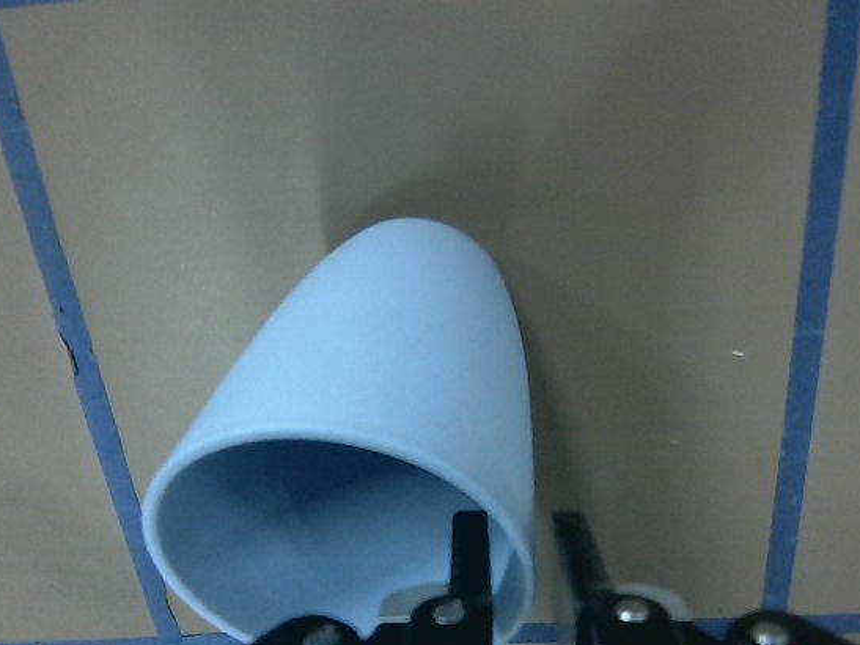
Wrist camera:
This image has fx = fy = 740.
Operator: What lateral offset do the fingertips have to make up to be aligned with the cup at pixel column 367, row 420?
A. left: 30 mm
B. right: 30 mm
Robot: A.
